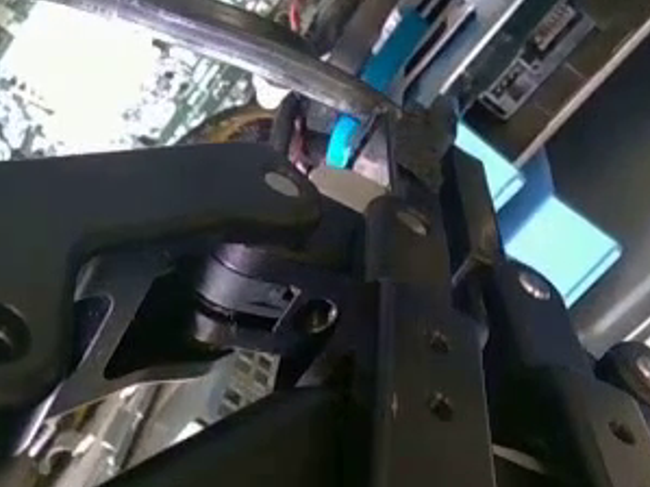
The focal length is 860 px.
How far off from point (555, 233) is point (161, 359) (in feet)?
0.364

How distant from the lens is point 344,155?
9.03 inches

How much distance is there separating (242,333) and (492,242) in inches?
1.70

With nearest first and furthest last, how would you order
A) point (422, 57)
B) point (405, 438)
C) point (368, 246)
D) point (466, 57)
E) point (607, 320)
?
point (405, 438) < point (368, 246) < point (466, 57) < point (607, 320) < point (422, 57)

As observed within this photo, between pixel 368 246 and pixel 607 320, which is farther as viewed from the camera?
pixel 607 320

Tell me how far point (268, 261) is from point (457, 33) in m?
0.128

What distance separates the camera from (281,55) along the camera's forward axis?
15.1cm

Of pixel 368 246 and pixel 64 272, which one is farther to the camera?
pixel 368 246

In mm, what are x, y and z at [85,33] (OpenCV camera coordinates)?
(-85, -75, 312)

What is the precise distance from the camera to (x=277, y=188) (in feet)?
0.356

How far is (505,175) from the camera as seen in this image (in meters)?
0.181

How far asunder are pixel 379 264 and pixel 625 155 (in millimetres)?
163

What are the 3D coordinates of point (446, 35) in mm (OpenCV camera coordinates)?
(32, -54, 218)

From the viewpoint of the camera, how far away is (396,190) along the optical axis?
0.126 meters

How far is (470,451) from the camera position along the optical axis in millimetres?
79

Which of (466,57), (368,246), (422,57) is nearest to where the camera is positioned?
(368,246)

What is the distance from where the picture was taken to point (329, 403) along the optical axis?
0.088 metres

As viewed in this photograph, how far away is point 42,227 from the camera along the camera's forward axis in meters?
0.082

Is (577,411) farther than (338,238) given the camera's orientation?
No

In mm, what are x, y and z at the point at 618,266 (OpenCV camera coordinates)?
(75, 6, 214)

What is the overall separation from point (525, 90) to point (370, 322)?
10.2cm

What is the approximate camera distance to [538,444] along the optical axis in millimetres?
95

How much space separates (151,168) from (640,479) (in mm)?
62
